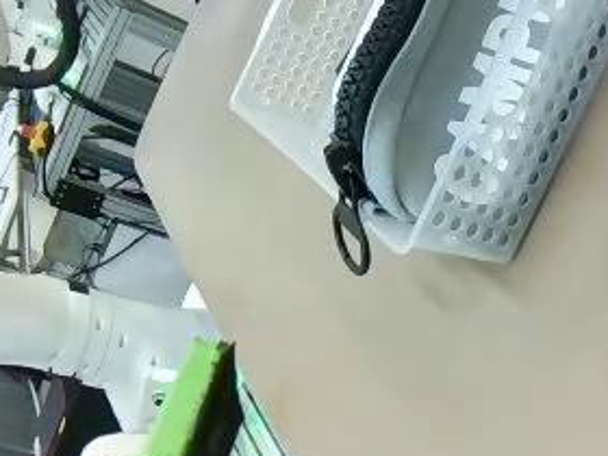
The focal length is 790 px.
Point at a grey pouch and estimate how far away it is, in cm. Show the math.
Location: (407, 72)
Opposite edges: (362, 37), (466, 86)
Apparent size = sqrt((466 - 362)^2 + (86 - 37)^2) = 115 px
Actual size: about 5.9 cm
Distance from the camera = focal length * actual size / apparent size = 790 * 5.9 / 115 = 40.5 cm
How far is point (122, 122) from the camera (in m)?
2.085
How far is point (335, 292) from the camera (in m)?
0.529
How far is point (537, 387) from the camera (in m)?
0.363
